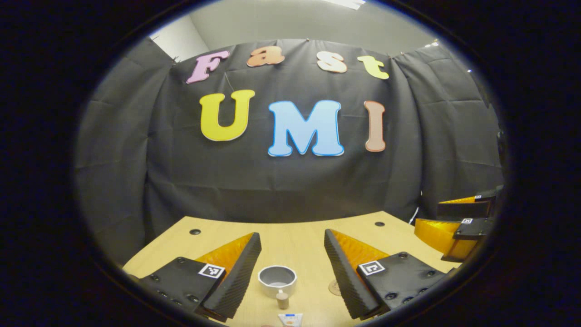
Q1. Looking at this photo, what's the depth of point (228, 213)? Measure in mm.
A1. Roughly 657 millimetres

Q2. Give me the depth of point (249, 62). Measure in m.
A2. Roughly 0.559 metres

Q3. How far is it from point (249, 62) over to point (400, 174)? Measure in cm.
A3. Roughly 106.3 centimetres

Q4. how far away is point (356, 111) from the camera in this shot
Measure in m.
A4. Roughly 0.616 metres

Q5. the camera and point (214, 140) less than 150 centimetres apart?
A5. Yes

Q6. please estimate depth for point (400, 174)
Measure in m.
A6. Roughly 0.637 metres

